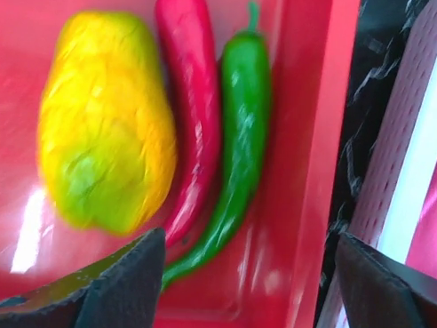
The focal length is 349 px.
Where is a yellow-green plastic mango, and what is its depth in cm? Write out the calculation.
Position in the image: (106, 160)
Edges: (107, 11), (107, 232)
Apparent size = 232 - 11 = 221 px
True size ≈ 10.3 cm
Depth = focal length * true size / apparent size = 349 * 10.3 / 221 = 16.3 cm
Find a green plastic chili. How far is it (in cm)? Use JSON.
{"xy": [239, 127], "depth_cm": 19.4}
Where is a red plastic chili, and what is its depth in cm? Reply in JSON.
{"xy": [191, 110], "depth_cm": 19.1}
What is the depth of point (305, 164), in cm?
16.0
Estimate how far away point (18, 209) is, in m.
0.198
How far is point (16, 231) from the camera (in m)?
0.198
